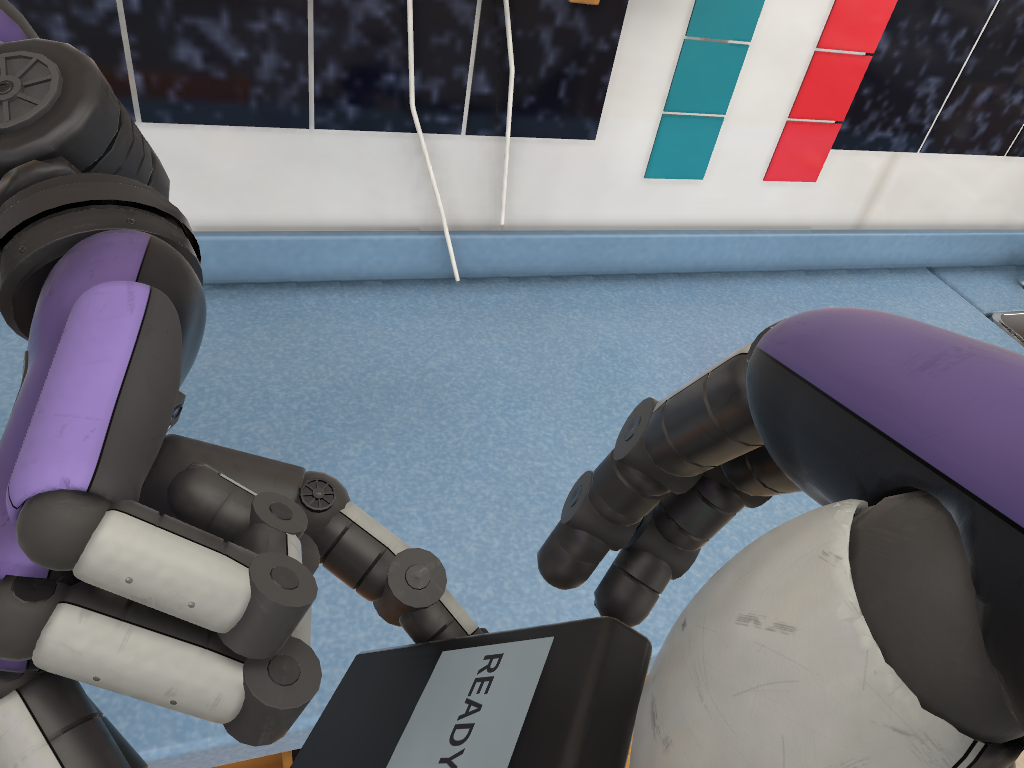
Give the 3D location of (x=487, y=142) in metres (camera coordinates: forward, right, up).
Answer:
(1.001, -0.033, 0.323)

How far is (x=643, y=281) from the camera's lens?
1194 mm

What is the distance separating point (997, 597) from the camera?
0.325ft

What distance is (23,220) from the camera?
0.313m

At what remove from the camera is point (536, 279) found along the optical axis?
114.7 centimetres

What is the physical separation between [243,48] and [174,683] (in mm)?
792

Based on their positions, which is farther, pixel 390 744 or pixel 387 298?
pixel 387 298

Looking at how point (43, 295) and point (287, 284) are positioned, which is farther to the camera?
point (287, 284)

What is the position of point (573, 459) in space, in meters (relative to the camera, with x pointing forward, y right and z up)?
(0.862, 0.071, -0.087)

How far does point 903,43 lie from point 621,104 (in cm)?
43.5

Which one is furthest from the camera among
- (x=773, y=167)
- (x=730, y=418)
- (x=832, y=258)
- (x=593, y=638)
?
(x=832, y=258)

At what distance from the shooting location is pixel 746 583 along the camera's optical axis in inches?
5.05

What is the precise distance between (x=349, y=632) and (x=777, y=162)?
933mm

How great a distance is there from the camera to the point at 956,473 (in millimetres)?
114

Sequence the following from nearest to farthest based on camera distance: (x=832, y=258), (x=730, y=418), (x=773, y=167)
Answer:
(x=730, y=418) → (x=773, y=167) → (x=832, y=258)

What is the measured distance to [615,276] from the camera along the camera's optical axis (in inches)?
46.94

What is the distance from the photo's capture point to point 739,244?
1.223 meters

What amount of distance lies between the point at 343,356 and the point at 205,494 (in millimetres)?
687

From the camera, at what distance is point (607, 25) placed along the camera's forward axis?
0.940 metres

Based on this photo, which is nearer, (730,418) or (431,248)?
(730,418)

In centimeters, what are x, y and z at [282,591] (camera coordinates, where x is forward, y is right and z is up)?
(23.6, -7.2, -6.5)

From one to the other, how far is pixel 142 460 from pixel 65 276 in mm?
99

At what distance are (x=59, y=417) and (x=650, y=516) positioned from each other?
0.722 ft
